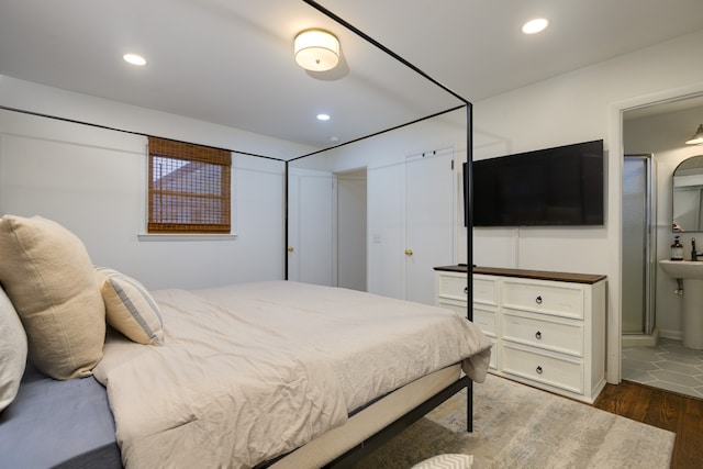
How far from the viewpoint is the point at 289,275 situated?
4539mm

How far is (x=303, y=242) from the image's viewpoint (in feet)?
15.3

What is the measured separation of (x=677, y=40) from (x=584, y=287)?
182 cm

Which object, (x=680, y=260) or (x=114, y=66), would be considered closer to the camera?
(x=114, y=66)

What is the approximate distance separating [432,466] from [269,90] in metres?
2.98

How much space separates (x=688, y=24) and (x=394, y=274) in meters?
3.20

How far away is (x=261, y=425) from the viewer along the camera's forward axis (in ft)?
3.05

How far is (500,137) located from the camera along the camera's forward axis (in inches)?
124

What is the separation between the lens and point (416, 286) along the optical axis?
3.91 metres

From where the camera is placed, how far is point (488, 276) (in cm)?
278

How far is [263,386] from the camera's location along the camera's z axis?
977mm

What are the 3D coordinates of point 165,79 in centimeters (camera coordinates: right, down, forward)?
(-157, -131, 275)

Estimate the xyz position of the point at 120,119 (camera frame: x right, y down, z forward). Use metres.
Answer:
(-2.29, -1.14, 3.24)

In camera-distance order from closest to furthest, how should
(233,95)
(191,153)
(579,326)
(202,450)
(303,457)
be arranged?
(202,450)
(303,457)
(579,326)
(233,95)
(191,153)

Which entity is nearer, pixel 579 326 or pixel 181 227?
pixel 579 326

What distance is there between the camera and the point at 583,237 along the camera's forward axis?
8.79 feet

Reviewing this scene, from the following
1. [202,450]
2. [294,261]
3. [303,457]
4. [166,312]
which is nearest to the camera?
[202,450]

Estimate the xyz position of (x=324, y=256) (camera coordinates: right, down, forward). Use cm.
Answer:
(-40, 33, 486)

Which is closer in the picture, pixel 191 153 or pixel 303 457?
pixel 303 457

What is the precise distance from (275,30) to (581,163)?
250 centimetres

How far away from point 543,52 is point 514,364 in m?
2.40

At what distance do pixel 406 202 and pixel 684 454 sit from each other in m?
2.96

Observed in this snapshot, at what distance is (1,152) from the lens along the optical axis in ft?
8.77
